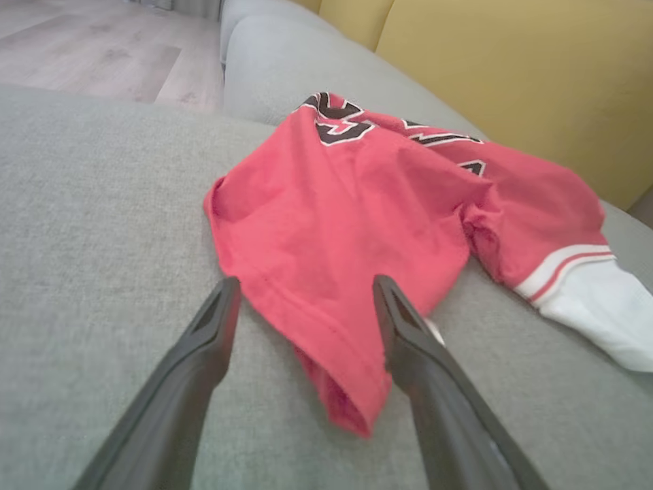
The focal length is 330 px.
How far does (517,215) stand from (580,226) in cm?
7.3

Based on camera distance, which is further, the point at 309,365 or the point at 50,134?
the point at 50,134

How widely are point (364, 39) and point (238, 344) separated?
5.848ft

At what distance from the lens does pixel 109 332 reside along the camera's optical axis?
124 mm

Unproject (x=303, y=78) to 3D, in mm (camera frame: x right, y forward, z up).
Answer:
(-46, 647, 320)

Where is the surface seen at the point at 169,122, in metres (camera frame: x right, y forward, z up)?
(-0.138, 0.288, 0.108)

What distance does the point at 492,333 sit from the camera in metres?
0.191

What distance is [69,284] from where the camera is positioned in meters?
0.134

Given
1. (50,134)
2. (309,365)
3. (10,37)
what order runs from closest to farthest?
(309,365), (50,134), (10,37)

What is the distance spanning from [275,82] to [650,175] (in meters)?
0.823

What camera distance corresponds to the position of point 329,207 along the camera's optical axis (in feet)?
0.572

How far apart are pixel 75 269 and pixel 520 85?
3.043 ft

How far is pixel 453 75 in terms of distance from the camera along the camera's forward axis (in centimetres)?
99.9

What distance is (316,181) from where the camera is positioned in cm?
18.9

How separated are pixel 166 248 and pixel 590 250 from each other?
33.6 cm

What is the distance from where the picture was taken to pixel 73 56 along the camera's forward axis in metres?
1.384

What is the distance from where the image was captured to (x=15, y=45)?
1.316 meters

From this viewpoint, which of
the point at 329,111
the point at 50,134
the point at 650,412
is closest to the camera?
the point at 650,412

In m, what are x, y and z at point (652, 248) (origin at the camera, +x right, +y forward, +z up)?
(0.404, 0.420, -0.005)

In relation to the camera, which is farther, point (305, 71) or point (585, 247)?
point (305, 71)

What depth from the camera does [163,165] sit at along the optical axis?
22.3 cm

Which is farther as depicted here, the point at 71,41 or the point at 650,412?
the point at 71,41

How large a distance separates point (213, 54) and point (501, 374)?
2.417 m
